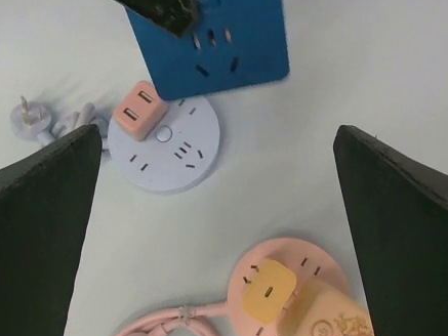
### How do the yellow adapter near (x=264, y=293) and the round lilac plastic power strip near (x=164, y=146) compare, which is closer to the camera?
The yellow adapter.

### From this vantage point, how far off is the small pink adapter near (x=138, y=110)?
38 centimeters.

### If I'm looking through this camera, how far away is the round pink power strip near (x=305, y=257)?
37 centimeters.

### What's the distance from my viewpoint to the spot at pixel (x=224, y=305)?
38 centimeters.

### Checking: how far is the spot at pixel (x=17, y=150) from my camera right now?
42 centimeters.

